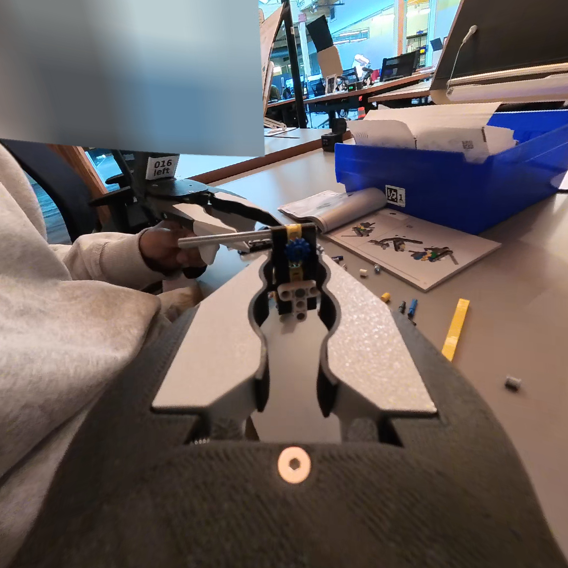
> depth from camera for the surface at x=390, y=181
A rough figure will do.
The surface at x=390, y=181 sits about 16 inches away.
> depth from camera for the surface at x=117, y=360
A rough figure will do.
The surface at x=117, y=360 sits about 8 inches away.
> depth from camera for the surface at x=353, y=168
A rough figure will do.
The surface at x=353, y=168 sits about 18 inches away.
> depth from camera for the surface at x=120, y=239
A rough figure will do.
The surface at x=120, y=239 sits about 15 inches away.
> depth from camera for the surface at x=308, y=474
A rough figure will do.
The surface at x=308, y=474 sits about 2 inches away.
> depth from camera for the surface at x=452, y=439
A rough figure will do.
The surface at x=452, y=439 sits about 2 inches away.
